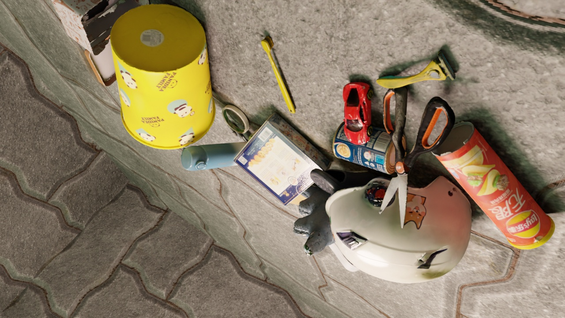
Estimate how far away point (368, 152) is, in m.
0.696
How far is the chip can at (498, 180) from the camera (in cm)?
61.6
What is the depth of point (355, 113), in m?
0.668
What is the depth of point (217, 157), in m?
1.010
